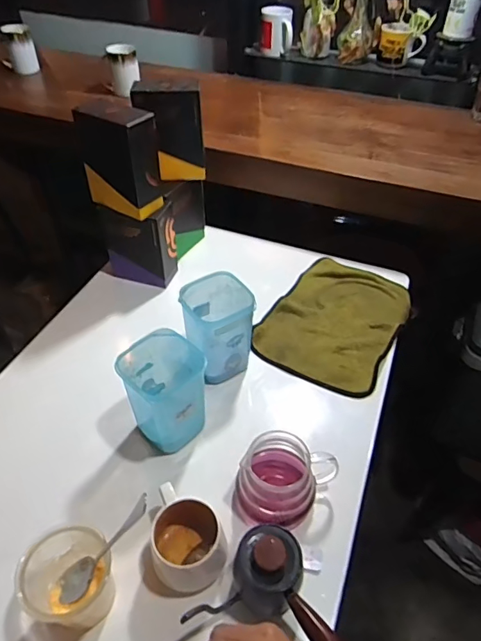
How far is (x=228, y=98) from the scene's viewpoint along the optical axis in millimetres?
1083

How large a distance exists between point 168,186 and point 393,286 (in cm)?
45.0

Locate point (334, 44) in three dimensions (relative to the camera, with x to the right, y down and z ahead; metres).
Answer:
(0.227, -0.668, 1.127)

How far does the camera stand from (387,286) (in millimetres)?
875

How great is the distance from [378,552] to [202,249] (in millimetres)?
941

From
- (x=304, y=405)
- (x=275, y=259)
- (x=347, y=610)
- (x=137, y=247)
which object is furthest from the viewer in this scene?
(x=347, y=610)

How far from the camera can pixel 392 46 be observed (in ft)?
3.547

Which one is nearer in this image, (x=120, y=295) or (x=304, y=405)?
(x=304, y=405)

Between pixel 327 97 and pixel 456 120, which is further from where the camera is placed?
pixel 327 97

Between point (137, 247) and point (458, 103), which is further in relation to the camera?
point (458, 103)

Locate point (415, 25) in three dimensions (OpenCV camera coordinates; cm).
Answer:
(39.4, -66.3, 104.6)

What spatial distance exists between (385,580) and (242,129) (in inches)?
46.62

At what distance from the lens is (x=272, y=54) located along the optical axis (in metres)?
1.156

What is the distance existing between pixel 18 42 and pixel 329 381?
114.8 centimetres

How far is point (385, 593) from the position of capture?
3.992ft

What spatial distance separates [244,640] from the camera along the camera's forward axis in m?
0.371

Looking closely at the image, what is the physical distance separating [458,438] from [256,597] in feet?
2.888

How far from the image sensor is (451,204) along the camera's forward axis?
3.683ft

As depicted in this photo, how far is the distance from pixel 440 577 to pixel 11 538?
1.112 meters

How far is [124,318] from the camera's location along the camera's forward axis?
820mm

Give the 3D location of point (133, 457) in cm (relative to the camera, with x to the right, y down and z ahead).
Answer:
(-14.9, 19.0, 64.5)

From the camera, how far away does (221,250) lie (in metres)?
0.990

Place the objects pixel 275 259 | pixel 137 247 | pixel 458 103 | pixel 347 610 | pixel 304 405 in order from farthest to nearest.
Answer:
pixel 347 610, pixel 458 103, pixel 275 259, pixel 137 247, pixel 304 405
